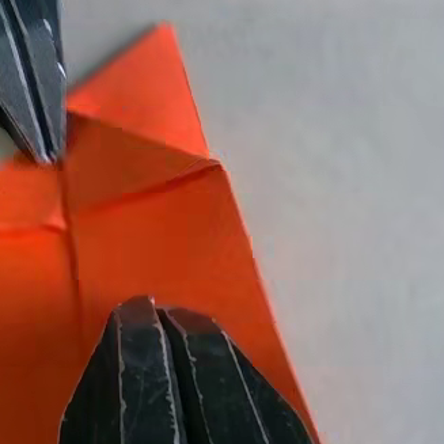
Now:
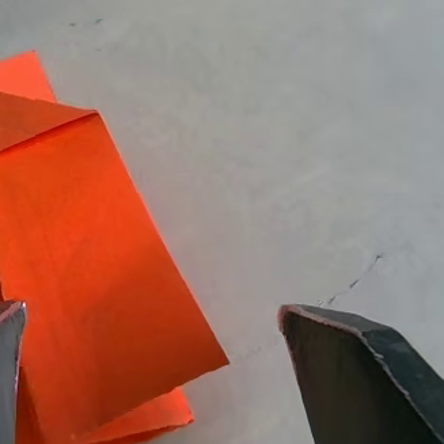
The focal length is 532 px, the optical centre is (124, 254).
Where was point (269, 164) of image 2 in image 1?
[415, 258]
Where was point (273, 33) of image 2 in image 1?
[434, 103]
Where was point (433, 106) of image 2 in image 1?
out of view
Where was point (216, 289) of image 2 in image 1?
[340, 396]
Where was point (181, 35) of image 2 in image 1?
[332, 71]
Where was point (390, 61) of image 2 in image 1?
out of view
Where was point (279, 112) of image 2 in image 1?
[432, 198]
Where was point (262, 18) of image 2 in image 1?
[424, 82]
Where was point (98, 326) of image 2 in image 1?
hidden
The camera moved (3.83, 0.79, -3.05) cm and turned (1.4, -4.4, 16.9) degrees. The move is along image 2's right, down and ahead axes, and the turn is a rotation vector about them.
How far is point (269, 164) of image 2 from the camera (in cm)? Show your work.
Same point in image 1: (415, 258)
Lens distortion: small
Corrected for the turn = (415, 258) rotated by (-1.4, 4.4, -16.9) degrees = (459, 177)
Parallax in x = 459 − 269 = 190 px
Pixels from centre = 459 − 124 = 335 px
Depth = (focal length × move right − pixels from centre × move ahead) ÷ parallax = (532 × 3.83 − 335 × (-3.05)) ÷ 190 = (2037.56 − (-1021.75)) ÷ 190 = 3059.31 ÷ 190 = 16.1 cm
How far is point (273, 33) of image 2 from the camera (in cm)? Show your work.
Same point in image 1: (434, 103)
Lens distortion: too large to triangulate
Estimated depth ≈ 18.9 cm
